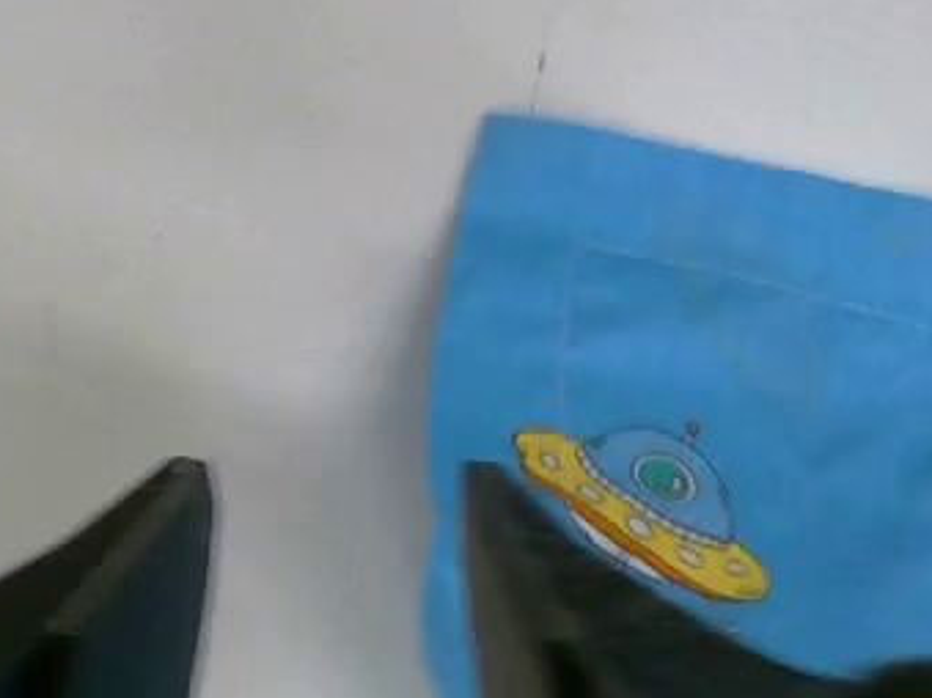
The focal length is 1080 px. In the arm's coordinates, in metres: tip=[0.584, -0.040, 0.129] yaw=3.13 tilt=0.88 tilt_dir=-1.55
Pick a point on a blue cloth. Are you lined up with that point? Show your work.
Blue cloth: at (881, 427)
Where the gripper would land if lowered straight down: (367, 424)
Error right in the picture: about 0.120 m
Error up in the picture: about -0.001 m
Picture right, in the arm's axes = (cos(yaw), sin(yaw)) = (cos(3.13), sin(3.13)) = (-1.000, 0.012)
Picture up, in the arm's axes = (-sin(yaw), cos(yaw)) = (-0.012, -1.000)
Move = error right * picture right + error up * picture up = 0.120 * (-1.000, 0.012) + (-0.001) * (-0.012, -1.000) = (-0.120, 0.002) m
New position = tip + move = (0.584, -0.040) + (-0.120, 0.002) = (0.464, -0.038) m
Distance to move = sqrt((-0.120)^2 + 0.002^2) = 0.120 m
Lined up (within 0.02 m)? 0.120 >= 0.02, so no
